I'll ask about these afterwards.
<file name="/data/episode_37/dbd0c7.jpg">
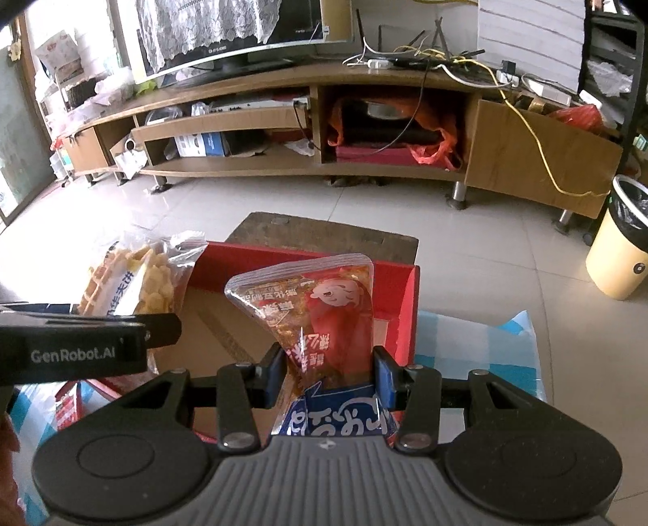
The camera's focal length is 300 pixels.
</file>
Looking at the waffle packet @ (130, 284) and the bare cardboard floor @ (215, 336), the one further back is the bare cardboard floor.
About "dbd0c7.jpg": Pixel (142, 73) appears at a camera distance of 84.3cm.
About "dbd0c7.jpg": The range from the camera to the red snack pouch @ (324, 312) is 13.4cm.
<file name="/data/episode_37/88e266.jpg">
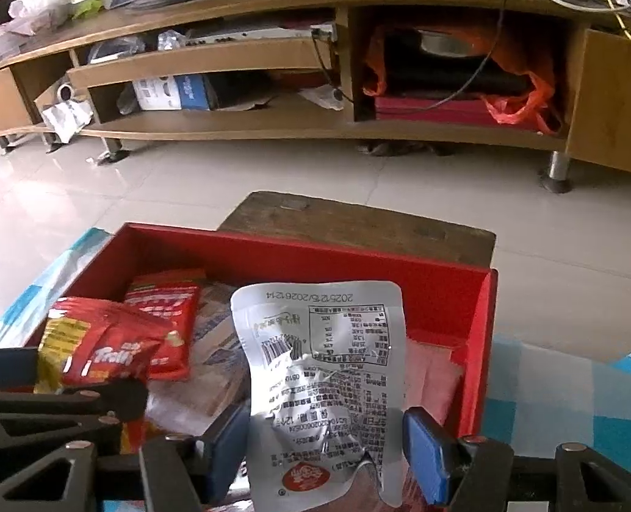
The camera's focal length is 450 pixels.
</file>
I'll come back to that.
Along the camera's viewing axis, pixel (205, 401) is 23.3cm out.
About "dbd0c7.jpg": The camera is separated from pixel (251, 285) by 14.6cm.
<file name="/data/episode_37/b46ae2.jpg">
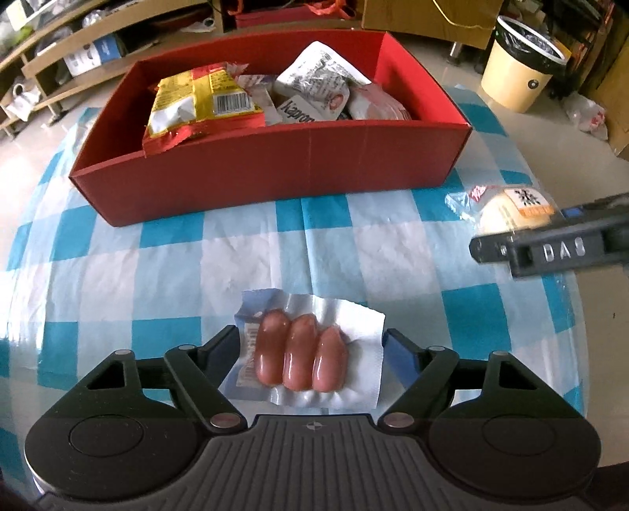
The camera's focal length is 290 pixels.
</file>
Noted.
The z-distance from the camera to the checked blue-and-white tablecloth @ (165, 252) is 19.7cm.
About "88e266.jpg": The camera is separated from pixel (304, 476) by 12.5cm.
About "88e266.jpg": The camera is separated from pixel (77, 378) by 17.6cm.
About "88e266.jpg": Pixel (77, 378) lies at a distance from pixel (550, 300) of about 66.0cm.
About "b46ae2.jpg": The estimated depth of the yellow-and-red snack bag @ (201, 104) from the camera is 14.9cm.
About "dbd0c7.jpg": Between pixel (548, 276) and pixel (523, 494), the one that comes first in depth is pixel (523, 494).
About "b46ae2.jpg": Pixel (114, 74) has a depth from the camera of 59.7cm.
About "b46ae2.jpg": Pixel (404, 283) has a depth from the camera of 19.7cm.
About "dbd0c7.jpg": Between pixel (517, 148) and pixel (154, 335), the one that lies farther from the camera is pixel (517, 148).
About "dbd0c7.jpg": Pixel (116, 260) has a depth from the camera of 16.2cm.
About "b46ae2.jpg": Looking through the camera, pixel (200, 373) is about 8.1cm away.
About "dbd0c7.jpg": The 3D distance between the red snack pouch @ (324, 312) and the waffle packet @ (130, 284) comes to 11.9cm.
